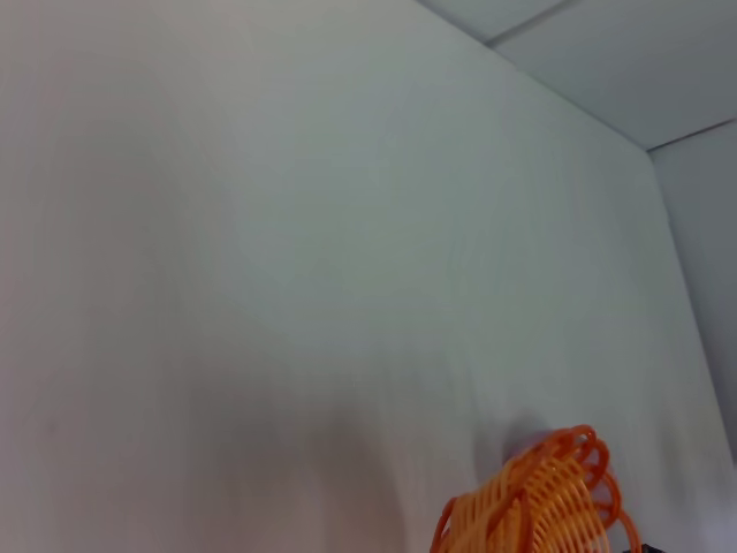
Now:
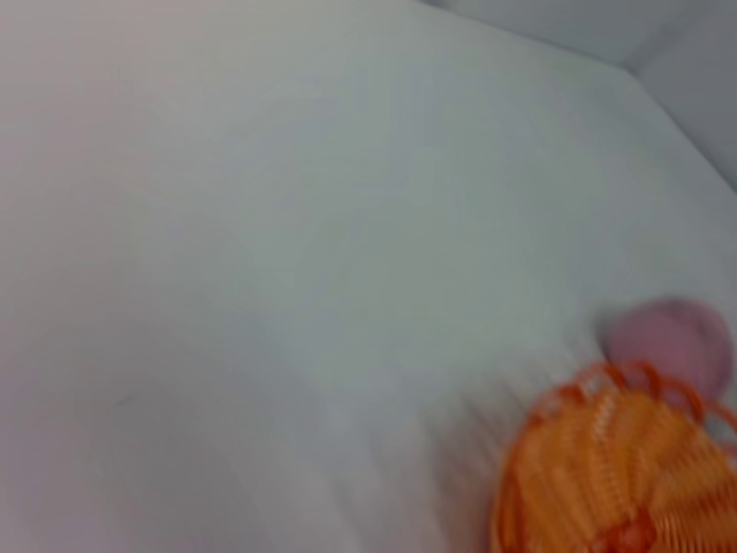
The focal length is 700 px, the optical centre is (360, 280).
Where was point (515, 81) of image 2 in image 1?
[544, 154]
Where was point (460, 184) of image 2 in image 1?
[446, 259]
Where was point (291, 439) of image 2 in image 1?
[191, 496]
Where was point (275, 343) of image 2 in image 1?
[212, 394]
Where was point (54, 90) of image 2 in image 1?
[100, 73]
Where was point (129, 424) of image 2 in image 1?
[49, 451]
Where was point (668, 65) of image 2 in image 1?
[691, 178]
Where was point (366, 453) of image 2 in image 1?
[253, 523]
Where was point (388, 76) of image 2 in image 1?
[426, 124]
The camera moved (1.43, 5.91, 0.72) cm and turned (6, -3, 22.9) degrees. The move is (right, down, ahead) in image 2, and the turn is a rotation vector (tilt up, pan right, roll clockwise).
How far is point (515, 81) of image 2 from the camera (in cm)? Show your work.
Match in image 1: (544, 154)
Lens distortion: small
Corrected for the turn = (544, 154) rotated by (-6, 3, -22.9) degrees = (530, 157)
Disparity in y = 157 - 81 = 76 px
Pixels from centre = 157 - 280 = -123 px
Depth = (focal length * move down - pixels from centre * move ahead) / disparity = (700 * 5.91 - (-123) * 0.72) / 76 = (4137 - (-88.56)) / 76 = 4225.56 / 76 = 55.6 cm
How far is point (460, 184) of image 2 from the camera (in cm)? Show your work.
Match in image 1: (446, 259)
Lens distortion: small
Corrected for the turn = (446, 259) rotated by (-6, 3, -22.9) degrees = (482, 291)
Disparity in y = 291 - 184 = 107 px
Pixels from centre = 291 - 280 = 11 px
Depth = (focal length * move down - pixels from centre * move ahead) / disparity = (700 * 5.91 - 11 * 0.72) / 107 = (4137 - 7.92) / 107 = 4129.08 / 107 = 38.6 cm
